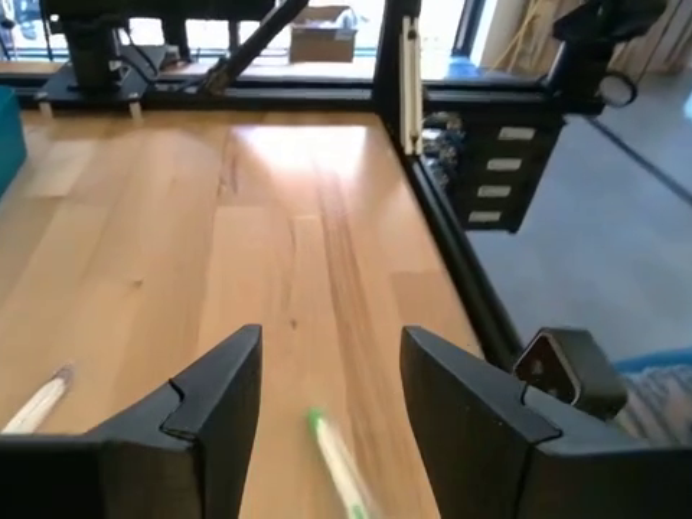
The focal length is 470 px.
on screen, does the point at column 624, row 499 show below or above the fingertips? Below
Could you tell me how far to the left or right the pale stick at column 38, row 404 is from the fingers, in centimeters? Left 15.2cm
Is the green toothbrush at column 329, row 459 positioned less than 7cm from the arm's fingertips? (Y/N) N
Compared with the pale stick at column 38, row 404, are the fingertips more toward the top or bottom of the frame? Top
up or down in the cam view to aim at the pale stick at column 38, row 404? Down
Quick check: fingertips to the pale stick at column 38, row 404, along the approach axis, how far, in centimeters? 12.4cm
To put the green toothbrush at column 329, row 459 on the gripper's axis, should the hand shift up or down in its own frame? Down
